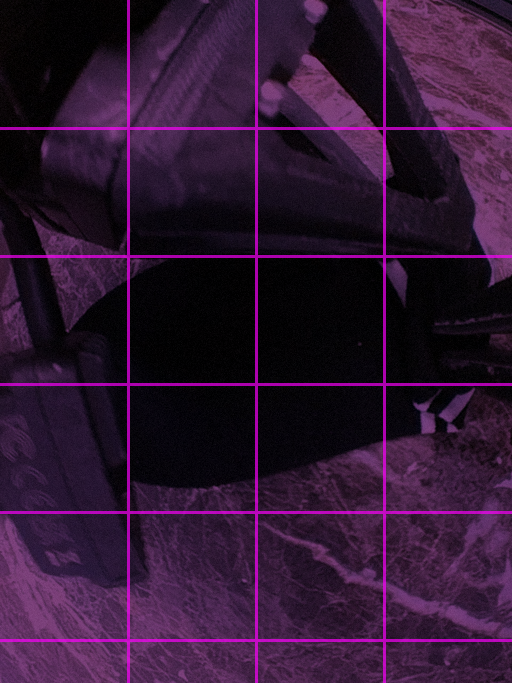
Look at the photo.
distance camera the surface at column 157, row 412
It's about 11.7cm away.
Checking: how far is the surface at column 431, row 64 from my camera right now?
Roughly 11.3cm.
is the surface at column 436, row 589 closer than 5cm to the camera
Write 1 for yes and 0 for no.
0
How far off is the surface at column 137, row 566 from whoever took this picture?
6.0cm.
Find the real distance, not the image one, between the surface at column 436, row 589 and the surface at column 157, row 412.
Best guess: 10.9cm.
